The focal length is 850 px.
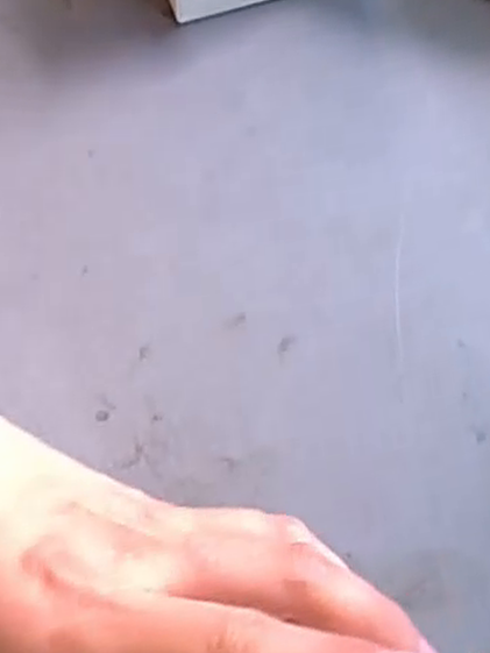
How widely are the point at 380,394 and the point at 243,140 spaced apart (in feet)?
0.392

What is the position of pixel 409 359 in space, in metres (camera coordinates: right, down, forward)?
(0.060, 0.012, 0.308)

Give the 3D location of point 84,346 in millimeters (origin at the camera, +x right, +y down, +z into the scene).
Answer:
(-57, 6, 309)

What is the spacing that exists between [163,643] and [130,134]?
0.695 ft

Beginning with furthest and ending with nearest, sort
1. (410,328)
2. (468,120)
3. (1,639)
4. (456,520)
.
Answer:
(468,120) → (410,328) → (456,520) → (1,639)

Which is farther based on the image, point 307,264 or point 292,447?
point 307,264

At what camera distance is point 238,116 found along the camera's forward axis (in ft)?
1.146

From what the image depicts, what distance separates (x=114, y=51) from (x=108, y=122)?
4.3 cm

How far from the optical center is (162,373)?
1.000ft

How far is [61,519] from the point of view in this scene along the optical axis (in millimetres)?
226

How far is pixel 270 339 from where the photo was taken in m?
0.311

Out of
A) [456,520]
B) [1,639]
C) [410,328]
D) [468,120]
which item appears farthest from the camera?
[468,120]

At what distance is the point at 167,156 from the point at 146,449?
0.119 metres

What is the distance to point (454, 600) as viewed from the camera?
10.77 inches

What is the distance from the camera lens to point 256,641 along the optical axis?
0.195 meters

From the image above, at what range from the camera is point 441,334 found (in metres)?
0.311

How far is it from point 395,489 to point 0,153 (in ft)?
0.668

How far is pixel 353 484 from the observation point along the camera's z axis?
288mm

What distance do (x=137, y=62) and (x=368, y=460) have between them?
201mm

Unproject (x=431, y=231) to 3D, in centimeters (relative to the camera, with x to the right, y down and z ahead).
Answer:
(7.4, -3.8, 33.0)

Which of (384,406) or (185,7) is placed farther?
(185,7)

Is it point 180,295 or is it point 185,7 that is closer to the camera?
point 180,295

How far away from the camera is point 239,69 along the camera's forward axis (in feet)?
1.192
